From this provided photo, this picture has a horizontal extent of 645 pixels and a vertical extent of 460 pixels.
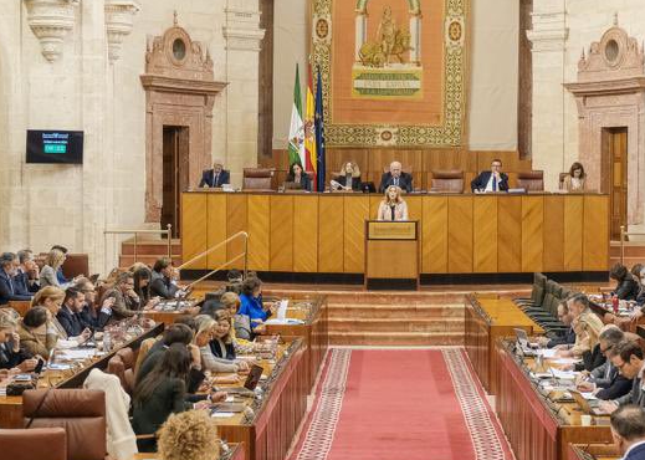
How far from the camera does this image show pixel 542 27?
22049mm

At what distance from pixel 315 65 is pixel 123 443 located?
1623cm

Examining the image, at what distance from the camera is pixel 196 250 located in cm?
1846

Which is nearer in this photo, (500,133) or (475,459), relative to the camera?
(475,459)

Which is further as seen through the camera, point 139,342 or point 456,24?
point 456,24

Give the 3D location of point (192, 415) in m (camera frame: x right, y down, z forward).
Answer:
(-0.52, 0.74, 5.22)

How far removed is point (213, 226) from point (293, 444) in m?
8.27

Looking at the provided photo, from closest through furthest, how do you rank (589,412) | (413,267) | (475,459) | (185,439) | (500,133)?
(185,439) < (589,412) < (475,459) < (413,267) < (500,133)

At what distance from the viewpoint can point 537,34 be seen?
22069 mm

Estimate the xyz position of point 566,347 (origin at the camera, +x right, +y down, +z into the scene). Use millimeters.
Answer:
(2009, 969, 10659)

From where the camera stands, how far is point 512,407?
1019 cm

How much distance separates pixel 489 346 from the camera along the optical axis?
1284 cm

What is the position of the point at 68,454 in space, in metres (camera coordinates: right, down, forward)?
(-1.33, 1.18, 6.94)

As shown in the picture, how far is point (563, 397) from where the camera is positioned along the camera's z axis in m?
8.37

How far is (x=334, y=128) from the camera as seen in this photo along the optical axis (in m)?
23.2

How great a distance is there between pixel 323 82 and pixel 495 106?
306 centimetres

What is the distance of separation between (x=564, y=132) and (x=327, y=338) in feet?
24.6

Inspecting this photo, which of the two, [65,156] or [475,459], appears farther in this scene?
[65,156]

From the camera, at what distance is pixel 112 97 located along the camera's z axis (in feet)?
62.6

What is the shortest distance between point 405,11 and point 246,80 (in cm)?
329

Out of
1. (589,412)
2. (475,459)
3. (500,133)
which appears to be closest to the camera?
(589,412)

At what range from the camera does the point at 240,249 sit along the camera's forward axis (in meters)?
18.5

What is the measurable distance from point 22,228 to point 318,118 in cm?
504
